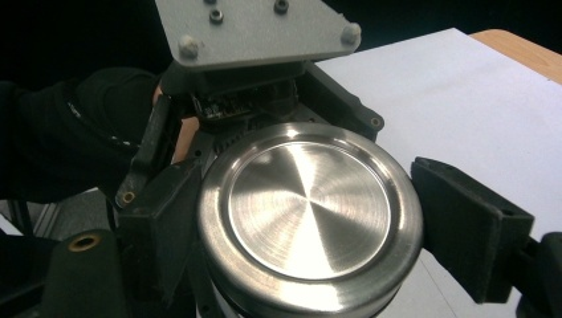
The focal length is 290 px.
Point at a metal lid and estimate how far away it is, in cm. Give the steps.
Position in the image: (310, 212)
Edges: (199, 219), (420, 219)
Size in the image = 420 - 199 = 221 px
Actual size ≈ 5.9 cm
Distance from the camera = focal length * actual size / size in the image = 290 * 5.9 / 221 = 7.7 cm
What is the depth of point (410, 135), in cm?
35.6
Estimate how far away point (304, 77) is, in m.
0.14
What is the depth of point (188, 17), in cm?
8.6
